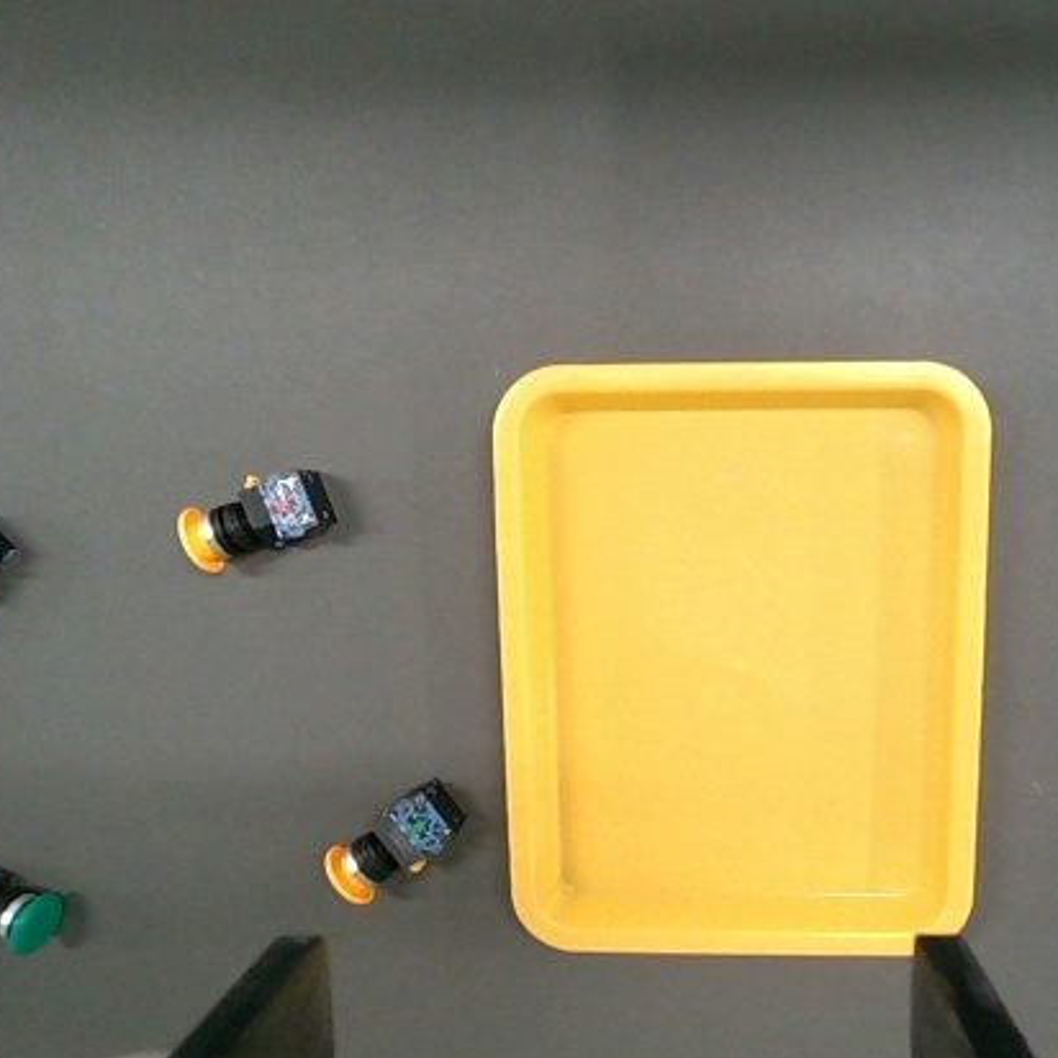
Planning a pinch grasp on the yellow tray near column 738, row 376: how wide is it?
26.7 cm
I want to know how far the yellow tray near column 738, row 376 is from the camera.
52.2 cm
